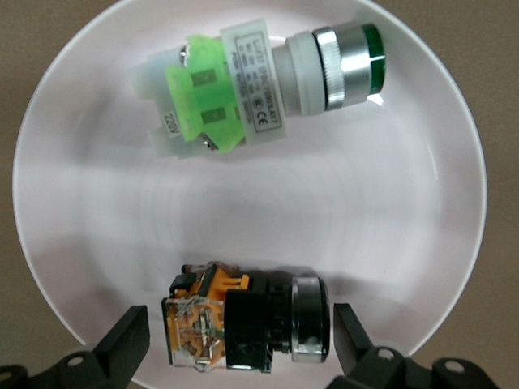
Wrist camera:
Question: For a straight-on approach to the plate at (368,198), what lateral and vertical repositioning does the gripper need first? (in cm)
Answer: Right: 5.7 cm and up: 6.1 cm

Question: What's the depth to the plate at (368,198)? (in cm)
Answer: 13.6 cm

